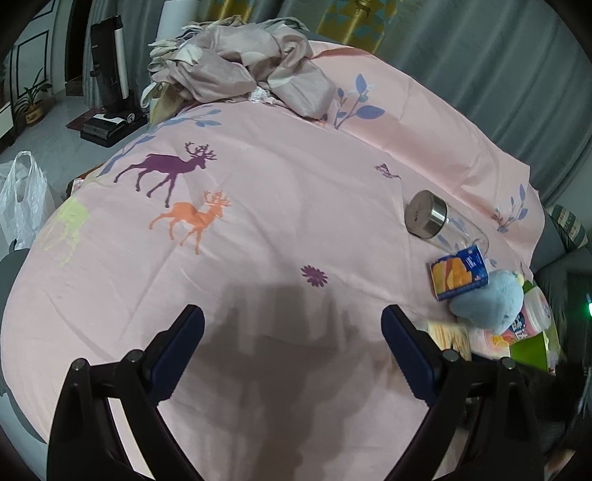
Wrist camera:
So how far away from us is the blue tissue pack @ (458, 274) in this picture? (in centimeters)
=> 22.4 cm
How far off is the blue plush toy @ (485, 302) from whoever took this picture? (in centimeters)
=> 19.5 cm
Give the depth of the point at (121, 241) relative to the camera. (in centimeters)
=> 16.4 cm
